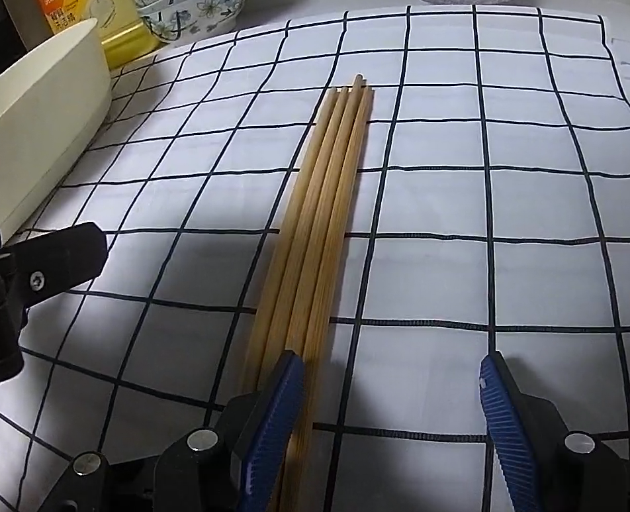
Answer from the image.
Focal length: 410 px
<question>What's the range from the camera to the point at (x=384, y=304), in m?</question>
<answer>0.143</answer>
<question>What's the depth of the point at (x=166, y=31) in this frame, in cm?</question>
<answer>33.1</answer>
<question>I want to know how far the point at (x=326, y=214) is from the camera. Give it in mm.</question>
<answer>172</answer>
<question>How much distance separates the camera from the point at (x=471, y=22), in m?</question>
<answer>0.236</answer>
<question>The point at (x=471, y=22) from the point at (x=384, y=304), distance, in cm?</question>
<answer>21.8</answer>
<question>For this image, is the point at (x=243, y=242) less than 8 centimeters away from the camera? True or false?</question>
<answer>false</answer>
